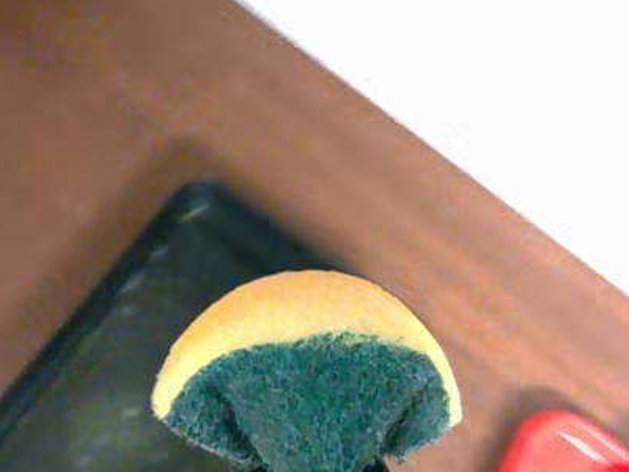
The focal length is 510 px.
Prompt: Verify: the spot at pixel (348,118) has smaller depth from the camera than the spot at pixel (117,214).
Response: No

Prompt: Looking at this photo, is the spot at pixel (91,238) or the spot at pixel (387,98) farther from where the picture was taken?
Response: spot at pixel (387,98)

Prompt: Ranking the spot at pixel (566,301) and the spot at pixel (626,114) by distance from the camera, which comes out farther?
Response: spot at pixel (566,301)

Prompt: What is the depth value of the spot at pixel (27,274) (centimeters)?
Response: 34.8

Prompt: how far between the spot at pixel (566,301) and the spot at pixel (626,114)
I need it in centimeters.
Response: 17.9

